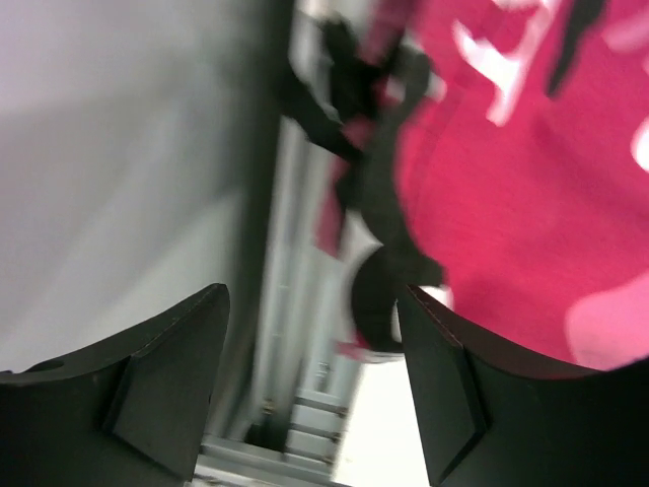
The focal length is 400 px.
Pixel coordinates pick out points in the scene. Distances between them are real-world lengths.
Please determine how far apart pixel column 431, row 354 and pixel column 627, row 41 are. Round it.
about 6 inches
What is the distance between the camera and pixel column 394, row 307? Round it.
about 7 inches
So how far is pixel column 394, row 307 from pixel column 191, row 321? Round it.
about 4 inches
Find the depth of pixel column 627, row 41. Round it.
about 6 inches
